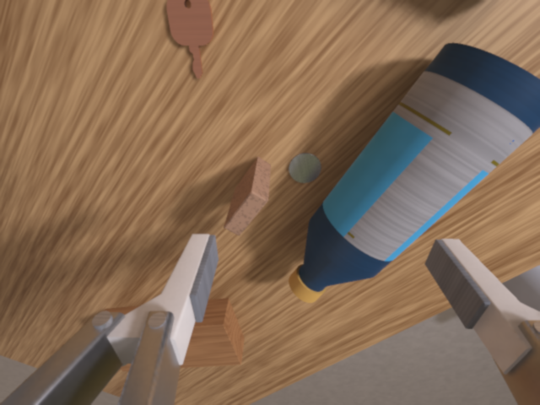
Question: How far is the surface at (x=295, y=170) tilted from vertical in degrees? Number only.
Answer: 90

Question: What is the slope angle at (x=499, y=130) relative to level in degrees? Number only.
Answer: 3

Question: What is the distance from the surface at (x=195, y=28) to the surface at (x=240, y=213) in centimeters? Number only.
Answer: 11

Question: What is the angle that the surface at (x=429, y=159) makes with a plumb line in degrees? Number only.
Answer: 61

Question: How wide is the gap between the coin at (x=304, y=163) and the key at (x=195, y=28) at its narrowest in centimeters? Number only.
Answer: 8

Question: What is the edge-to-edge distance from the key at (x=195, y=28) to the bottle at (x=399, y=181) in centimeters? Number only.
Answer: 11

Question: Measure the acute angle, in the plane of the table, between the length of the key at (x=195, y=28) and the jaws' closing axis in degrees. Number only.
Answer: 89

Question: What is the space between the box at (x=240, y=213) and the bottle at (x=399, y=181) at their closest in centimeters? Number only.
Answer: 4

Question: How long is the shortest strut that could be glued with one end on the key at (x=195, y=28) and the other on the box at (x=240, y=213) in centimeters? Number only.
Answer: 7

